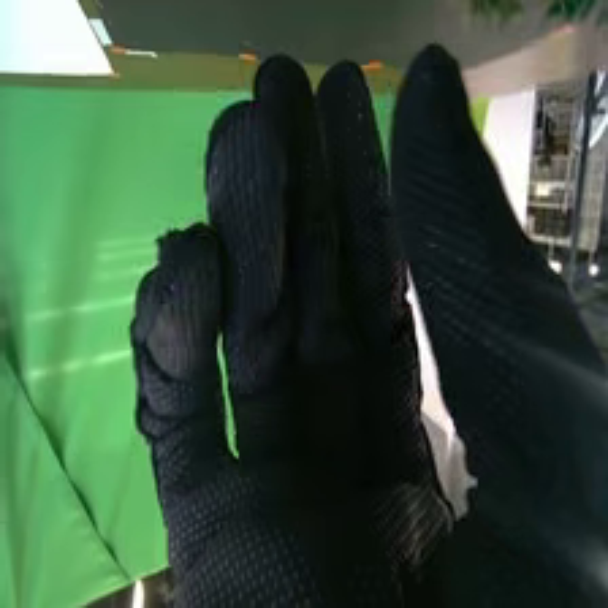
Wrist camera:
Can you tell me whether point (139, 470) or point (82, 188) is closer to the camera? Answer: point (82, 188)
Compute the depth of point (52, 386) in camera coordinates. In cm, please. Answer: 104.1 centimeters
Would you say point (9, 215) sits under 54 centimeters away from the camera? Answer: no
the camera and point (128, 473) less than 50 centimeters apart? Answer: no
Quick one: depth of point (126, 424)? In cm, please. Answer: 115.6 centimeters
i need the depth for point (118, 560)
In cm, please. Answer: 120.3 centimeters
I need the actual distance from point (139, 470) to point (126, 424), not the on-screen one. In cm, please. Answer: 12.2 centimeters
